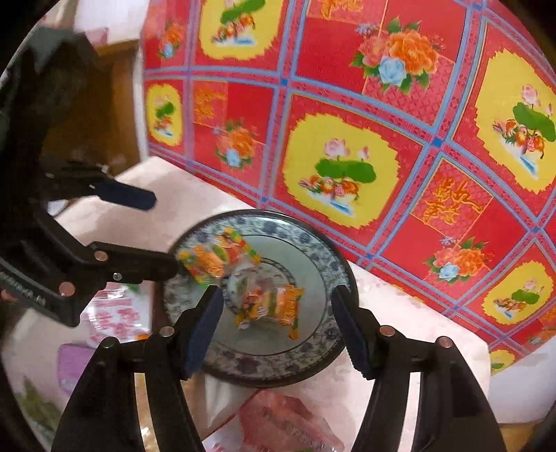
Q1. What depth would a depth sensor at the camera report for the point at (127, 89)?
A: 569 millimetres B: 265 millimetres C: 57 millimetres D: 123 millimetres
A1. B

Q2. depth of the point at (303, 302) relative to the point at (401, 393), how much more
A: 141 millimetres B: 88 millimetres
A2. A

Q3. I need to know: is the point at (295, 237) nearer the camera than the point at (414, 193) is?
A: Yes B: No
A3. B

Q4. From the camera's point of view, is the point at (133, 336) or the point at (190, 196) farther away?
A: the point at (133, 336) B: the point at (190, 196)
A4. B

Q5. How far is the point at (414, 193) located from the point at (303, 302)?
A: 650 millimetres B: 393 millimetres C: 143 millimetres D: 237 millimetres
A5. C

